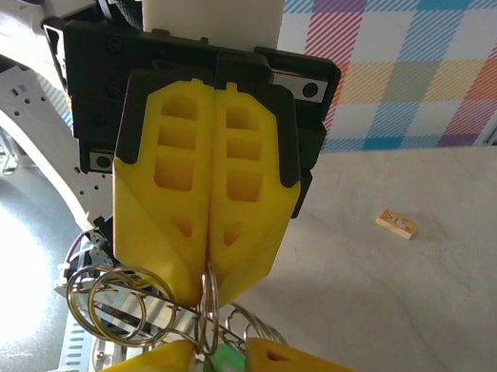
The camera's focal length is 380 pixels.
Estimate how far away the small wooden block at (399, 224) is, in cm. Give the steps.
Physical span ≈ 6.1 cm
Edge pixels: (380, 214), (414, 232)
Apparent span = √((414 - 380)² + (232 - 214)²) = 38 px
Depth = focal length · physical span / apparent span = 380 · 6.1 / 38 = 61.0 cm
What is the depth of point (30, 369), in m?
0.487
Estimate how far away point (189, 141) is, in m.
0.105
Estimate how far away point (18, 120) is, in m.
0.392
